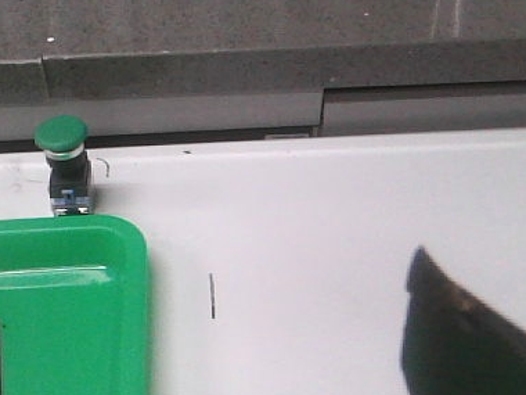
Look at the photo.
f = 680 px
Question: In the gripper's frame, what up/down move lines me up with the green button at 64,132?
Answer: The gripper should go 9.3 cm down.

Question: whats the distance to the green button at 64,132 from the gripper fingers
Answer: That's about 38.5 cm.

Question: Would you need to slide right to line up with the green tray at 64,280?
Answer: No

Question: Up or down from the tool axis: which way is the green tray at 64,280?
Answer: Move the gripper down.

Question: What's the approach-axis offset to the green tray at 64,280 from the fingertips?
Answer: Estimated 31.3 cm.

